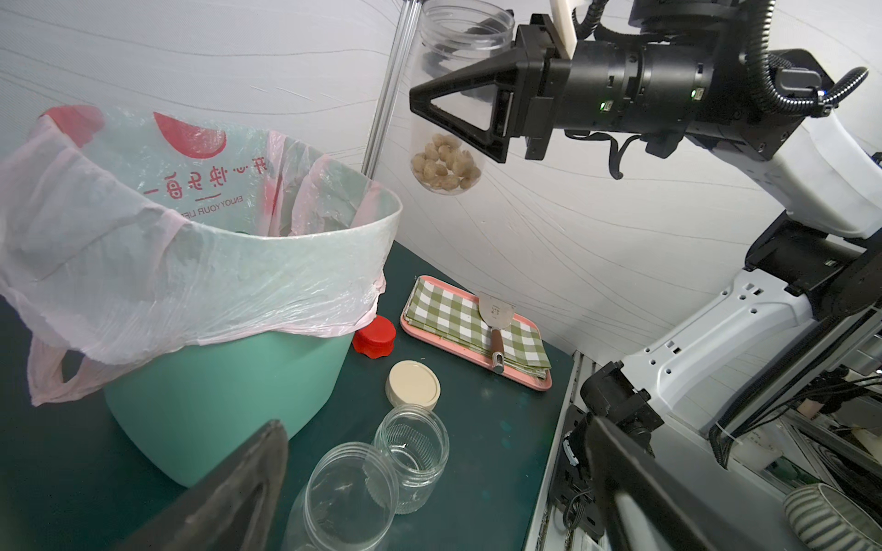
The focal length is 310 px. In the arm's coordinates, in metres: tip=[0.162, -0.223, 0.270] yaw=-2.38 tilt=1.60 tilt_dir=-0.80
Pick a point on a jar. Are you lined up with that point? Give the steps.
Jar: at (466, 29)
Where the gripper would land, going straight down: below the image
Error right in the image ≈ -0.026 m
Error up in the image ≈ 0.173 m
Image right, in the arm's axes = (cos(yaw), sin(yaw)) = (cos(-2.38), sin(-2.38)) = (-0.724, -0.690)
Image up, in the arm's axes = (-sin(yaw), cos(yaw)) = (0.690, -0.724)
Move = error right × image right + error up × image up = -0.026 × (-0.724, -0.690) + 0.173 × (0.690, -0.724) = (0.138, -0.107) m
Goal = tip + move = (0.162, -0.223) + (0.138, -0.107) = (0.300, -0.330) m
Length of the move = √(0.138² + (-0.107)²) = 0.175 m
Lined up (within 0.02 m)? 0.175 ≥ 0.02, so no
